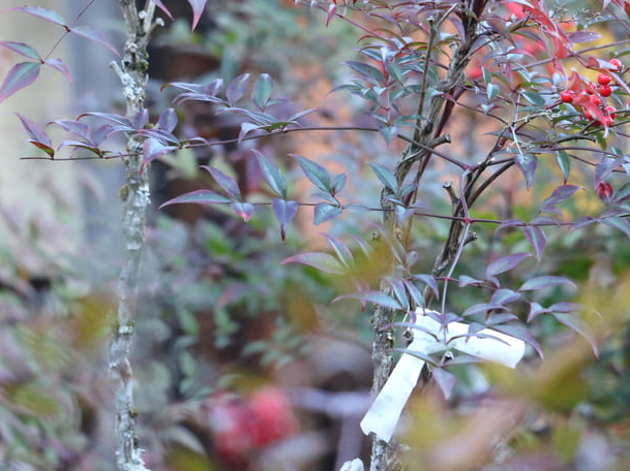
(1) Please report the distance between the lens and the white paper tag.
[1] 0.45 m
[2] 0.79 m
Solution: [2] 0.79 m
